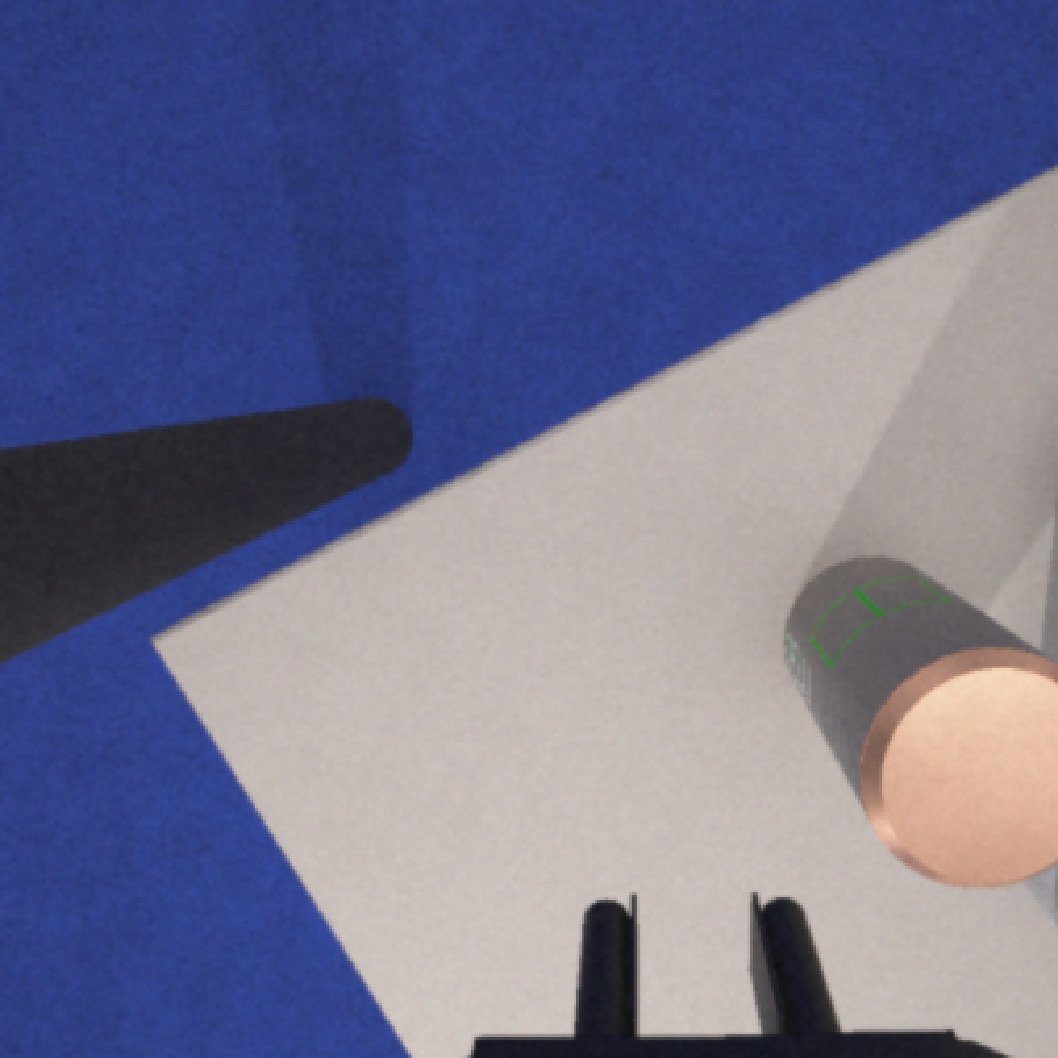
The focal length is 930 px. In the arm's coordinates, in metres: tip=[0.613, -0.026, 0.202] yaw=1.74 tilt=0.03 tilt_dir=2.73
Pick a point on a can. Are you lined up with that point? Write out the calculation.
Can: at (948, 725)
Where the gripper would land: (649, 605)
Offset right in the picture ≈ 0.071 m
Offset up in the picture ≈ 0.001 m
Picture right, in the arm's axes = (cos(yaw), sin(yaw)) = (cos(1.74), sin(1.74)) = (-0.168, 0.986)
Picture up, in the arm's axes = (-sin(yaw), cos(yaw)) = (-0.986, -0.168)
Move = offset right * picture right + offset up * picture up = 0.071 * (-0.168, 0.986) + 0.001 * (-0.986, -0.168) = (-0.013, 0.070) m
New position = tip + move = (0.613, -0.026) + (-0.013, 0.070) = (0.600, 0.044) m
Length of the move = sqrt((-0.013)^2 + 0.070^2) = 0.071 m
Lined up (within 0.02 m)? 0.071 >= 0.02, so no
